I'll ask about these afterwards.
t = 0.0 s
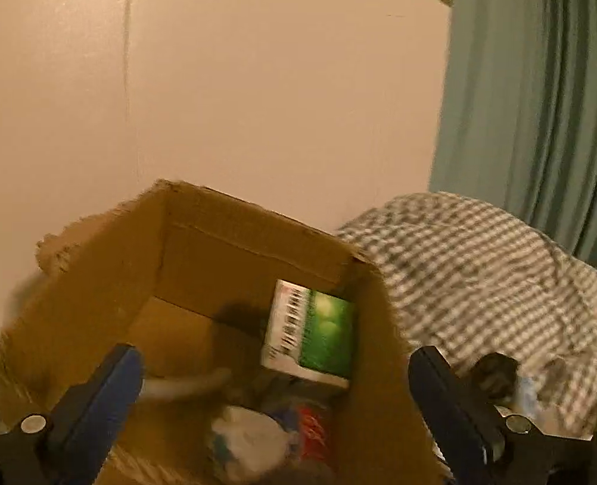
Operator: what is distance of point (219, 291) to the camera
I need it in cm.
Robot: 37.1 centimetres
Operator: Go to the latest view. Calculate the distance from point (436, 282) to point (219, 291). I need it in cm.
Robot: 30.5 centimetres
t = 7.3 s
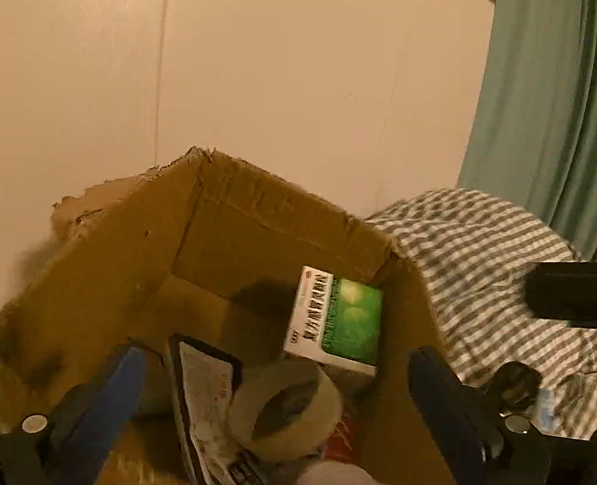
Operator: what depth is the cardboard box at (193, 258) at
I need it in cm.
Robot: 33.7 centimetres
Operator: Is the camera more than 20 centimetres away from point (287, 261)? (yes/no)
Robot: yes
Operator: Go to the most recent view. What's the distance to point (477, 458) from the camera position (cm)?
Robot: 6.4 centimetres
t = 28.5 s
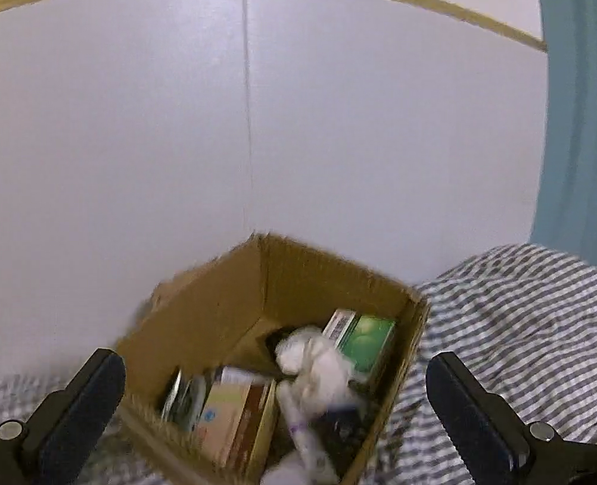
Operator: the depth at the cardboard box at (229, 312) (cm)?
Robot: 41.0 centimetres
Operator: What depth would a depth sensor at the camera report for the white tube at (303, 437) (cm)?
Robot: 25.9 centimetres
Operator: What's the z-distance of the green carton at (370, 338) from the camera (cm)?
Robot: 37.3 centimetres
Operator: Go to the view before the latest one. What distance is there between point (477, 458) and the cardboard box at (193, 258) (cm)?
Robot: 30.9 centimetres
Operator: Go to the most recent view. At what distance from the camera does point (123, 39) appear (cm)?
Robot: 29.7 centimetres
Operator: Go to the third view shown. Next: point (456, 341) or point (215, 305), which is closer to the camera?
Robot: point (215, 305)
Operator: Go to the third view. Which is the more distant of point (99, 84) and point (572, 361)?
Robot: point (572, 361)
